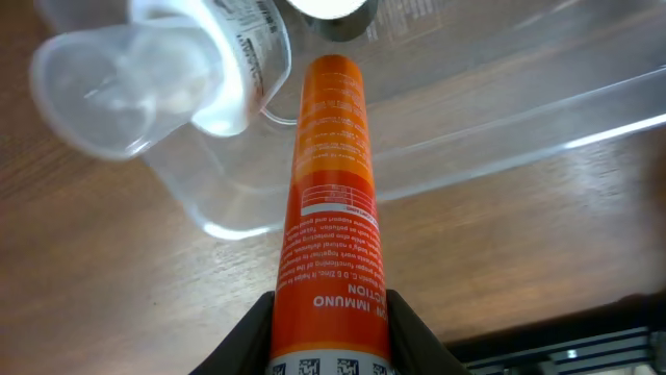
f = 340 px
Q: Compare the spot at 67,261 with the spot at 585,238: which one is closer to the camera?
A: spot at 585,238
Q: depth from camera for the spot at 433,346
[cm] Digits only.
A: 6.3
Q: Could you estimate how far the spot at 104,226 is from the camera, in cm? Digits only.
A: 29.1
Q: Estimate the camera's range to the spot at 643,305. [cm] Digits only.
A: 30.3
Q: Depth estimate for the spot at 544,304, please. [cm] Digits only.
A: 31.0
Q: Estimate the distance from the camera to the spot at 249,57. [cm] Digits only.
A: 13.1
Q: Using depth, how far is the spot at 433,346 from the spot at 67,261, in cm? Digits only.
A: 37.3
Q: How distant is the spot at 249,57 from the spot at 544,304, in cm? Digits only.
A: 33.1
